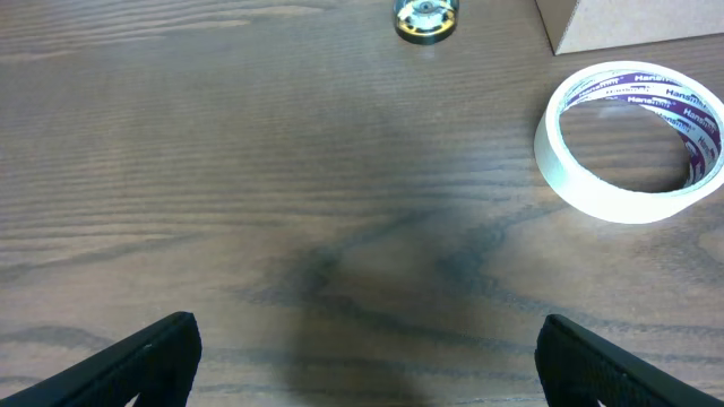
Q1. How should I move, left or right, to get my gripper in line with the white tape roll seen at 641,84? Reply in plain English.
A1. In the photo, the white tape roll seen at 641,84 is found to the right of the gripper.

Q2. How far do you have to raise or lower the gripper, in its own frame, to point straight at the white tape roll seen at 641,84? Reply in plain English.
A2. In the gripper's frame, the white tape roll seen at 641,84 sits relative to its pointing line, up or down, at 4.2 cm up.

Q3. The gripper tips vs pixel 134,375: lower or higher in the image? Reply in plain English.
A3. The gripper tips are higher in the image.

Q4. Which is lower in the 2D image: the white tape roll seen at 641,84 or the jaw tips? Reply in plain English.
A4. In the 2D image, the jaw tips appear lower than the white tape roll seen at 641,84.

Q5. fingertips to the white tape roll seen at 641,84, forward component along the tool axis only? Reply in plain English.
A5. The approach-axis offset between the TCP and the white tape roll seen at 641,84 is 14.7 cm.

